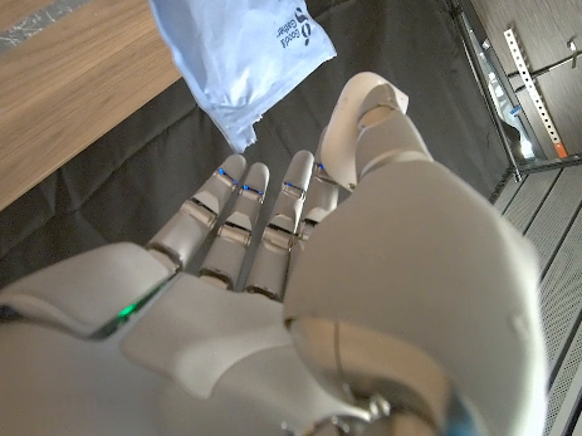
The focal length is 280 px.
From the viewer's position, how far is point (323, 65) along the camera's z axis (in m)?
0.69

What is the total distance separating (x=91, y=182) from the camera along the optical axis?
45.8 centimetres

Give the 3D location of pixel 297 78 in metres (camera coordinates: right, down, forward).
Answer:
(0.004, -0.097, 0.216)

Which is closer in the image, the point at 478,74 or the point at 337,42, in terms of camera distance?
the point at 337,42

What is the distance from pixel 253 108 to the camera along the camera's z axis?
0.632ft

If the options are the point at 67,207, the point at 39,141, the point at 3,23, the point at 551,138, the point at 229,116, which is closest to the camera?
the point at 229,116

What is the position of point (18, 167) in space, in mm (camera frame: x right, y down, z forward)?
(-356, -60, 356)

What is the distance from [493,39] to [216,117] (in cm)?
238.6

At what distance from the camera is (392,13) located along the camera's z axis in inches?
31.31

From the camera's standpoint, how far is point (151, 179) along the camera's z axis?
1.631ft

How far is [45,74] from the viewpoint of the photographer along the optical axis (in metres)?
0.28

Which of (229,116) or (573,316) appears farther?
(573,316)

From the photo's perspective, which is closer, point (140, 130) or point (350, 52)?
point (140, 130)

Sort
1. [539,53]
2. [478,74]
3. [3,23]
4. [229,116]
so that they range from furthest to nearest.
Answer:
1. [539,53]
2. [478,74]
3. [3,23]
4. [229,116]

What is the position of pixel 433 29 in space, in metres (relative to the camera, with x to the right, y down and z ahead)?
(0.424, -0.522, 0.875)

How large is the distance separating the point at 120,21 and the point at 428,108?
32.23 inches

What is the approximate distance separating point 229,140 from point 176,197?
38.4 centimetres

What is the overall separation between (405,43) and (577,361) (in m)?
1.36

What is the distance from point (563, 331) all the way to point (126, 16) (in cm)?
183.6

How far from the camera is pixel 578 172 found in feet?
6.24

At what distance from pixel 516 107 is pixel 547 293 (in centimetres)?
122.6

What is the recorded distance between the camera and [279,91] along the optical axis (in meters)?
0.21

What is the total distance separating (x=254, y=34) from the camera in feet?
0.62
